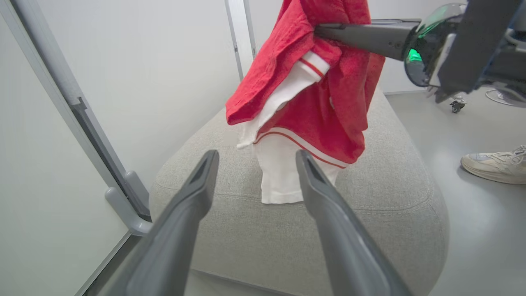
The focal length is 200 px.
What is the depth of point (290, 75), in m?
0.190
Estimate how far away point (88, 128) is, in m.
0.531
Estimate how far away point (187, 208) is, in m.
0.073
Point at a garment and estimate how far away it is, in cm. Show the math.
Location: (309, 101)
Edges: (240, 84), (366, 113)
Size in the image = sqrt((366 - 240)^2 + (113 - 84)^2) = 129 px
Real size: about 13.5 cm
Depth = focal length * real size / size in the image = 200 * 13.5 / 129 = 20.9 cm
